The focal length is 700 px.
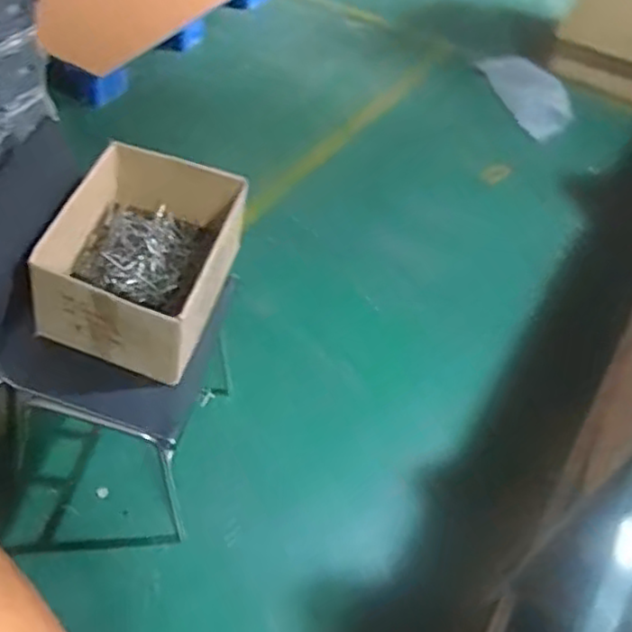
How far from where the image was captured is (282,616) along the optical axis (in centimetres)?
153.0

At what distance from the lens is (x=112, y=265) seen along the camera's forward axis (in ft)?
4.266

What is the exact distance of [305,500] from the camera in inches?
68.87

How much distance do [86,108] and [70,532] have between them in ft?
5.101

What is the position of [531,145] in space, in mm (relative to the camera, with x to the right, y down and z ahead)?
(733, -606, 2580)

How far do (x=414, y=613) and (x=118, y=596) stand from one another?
23.71 inches

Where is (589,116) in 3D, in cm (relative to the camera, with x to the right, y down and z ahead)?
(96.6, -73.3, 269.8)

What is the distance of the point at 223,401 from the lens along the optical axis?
1.822 m

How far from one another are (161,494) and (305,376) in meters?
0.491

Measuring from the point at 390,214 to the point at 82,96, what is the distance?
1.168m

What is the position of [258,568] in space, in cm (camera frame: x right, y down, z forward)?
(-13.8, 54.8, 158.9)

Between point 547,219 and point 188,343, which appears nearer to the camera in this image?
point 188,343

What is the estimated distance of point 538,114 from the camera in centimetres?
271.8

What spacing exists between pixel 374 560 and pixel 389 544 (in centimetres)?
5.8

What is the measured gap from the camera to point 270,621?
59.73 inches

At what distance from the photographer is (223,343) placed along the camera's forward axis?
6.073ft

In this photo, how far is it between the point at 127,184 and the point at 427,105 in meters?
1.665

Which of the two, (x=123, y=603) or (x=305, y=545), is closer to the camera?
(x=123, y=603)

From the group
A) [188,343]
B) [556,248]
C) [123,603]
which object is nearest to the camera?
[188,343]

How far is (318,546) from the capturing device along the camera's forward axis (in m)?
1.668

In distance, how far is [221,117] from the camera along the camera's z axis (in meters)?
2.457

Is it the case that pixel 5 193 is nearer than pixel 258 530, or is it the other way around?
pixel 5 193

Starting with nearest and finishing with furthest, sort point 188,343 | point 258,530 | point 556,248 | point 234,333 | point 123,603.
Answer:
1. point 188,343
2. point 123,603
3. point 258,530
4. point 234,333
5. point 556,248
